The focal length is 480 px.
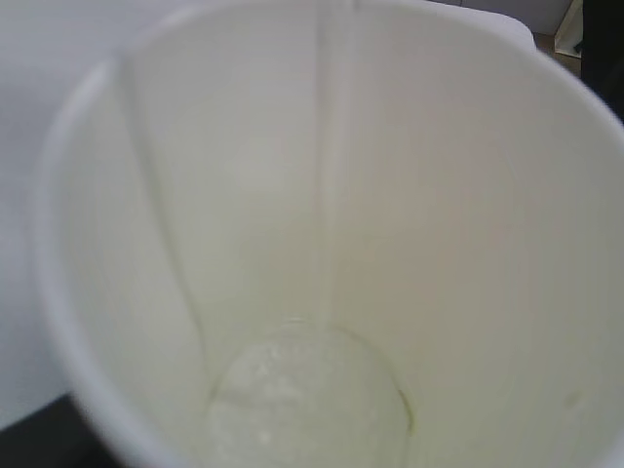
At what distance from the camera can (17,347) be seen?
195mm

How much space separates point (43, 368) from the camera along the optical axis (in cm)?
19.1

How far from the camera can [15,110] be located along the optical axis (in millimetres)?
284

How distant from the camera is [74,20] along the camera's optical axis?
0.35m

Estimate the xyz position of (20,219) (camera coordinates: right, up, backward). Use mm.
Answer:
(-142, -1, -236)

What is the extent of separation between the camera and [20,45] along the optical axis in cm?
32.5

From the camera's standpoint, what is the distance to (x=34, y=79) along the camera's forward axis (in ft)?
1.00

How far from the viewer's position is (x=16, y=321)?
0.662 ft

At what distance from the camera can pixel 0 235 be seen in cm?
22.8

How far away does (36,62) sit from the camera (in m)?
0.32

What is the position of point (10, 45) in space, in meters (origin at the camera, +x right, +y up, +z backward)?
(-0.202, 0.116, -0.324)
